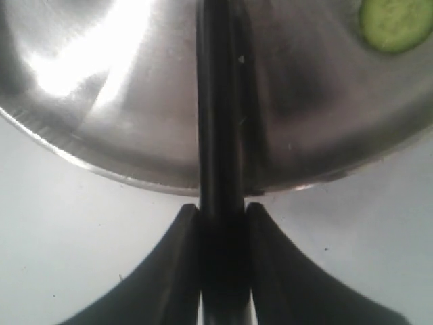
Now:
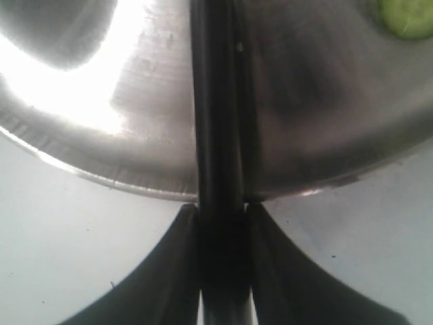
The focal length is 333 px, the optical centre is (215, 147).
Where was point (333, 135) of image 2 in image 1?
[325, 135]
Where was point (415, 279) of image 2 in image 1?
[402, 270]
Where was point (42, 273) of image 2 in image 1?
[54, 267]
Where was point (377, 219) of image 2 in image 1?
[366, 214]
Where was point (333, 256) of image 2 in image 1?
[326, 249]
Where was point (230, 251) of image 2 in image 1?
on the gripper
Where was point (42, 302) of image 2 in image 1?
[53, 296]
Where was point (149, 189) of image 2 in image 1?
[158, 185]
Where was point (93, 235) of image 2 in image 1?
[104, 230]
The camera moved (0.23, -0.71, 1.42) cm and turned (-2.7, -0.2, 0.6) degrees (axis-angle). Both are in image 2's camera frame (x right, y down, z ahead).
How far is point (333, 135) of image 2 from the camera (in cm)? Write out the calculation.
Match in image 1: (325, 135)
Lens distortion: small
With the camera's turn undone = (325, 135) rotated by (2.7, 0.2, -0.6) degrees = (326, 118)
Parallax in y = 118 - 135 = -17 px
Pixels from centre = 118 - 147 = -29 px
Depth = (focal length * move down - pixels from centre * move ahead) / parallax = (333 * (-0.71) - (-29) * 1.42) / (-17) = (-236.43 - (-41.18)) / (-17) = -195.25 / (-17) = 11.5 cm
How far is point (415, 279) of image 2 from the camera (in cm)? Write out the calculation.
Match in image 1: (402, 270)
Lens distortion: small
With the camera's turn undone = (402, 270) rotated by (2.7, 0.2, -0.6) degrees = (402, 251)
Parallax in y = 251 - 279 = -28 px
Pixels from centre = 251 - 147 = 104 px
Depth = (focal length * move down - pixels from centre * move ahead) / parallax = (333 * (-0.71) - 104 * 1.42) / (-28) = (-236.43 - 147.68) / (-28) = -384.11 / (-28) = 13.7 cm
